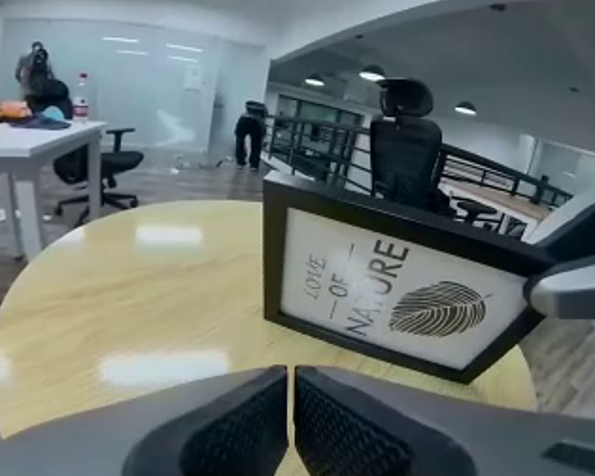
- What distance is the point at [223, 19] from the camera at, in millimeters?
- 4814 millimeters.
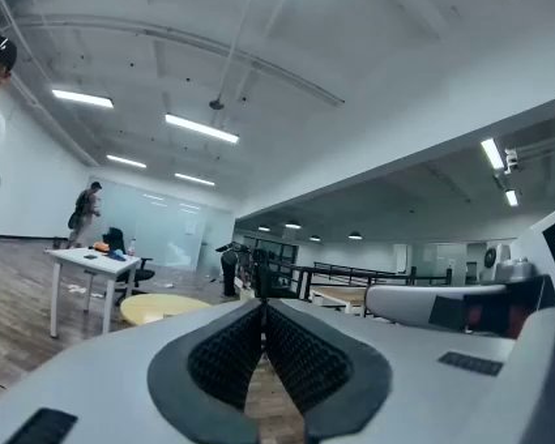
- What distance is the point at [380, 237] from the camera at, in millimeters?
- 7043 millimeters.
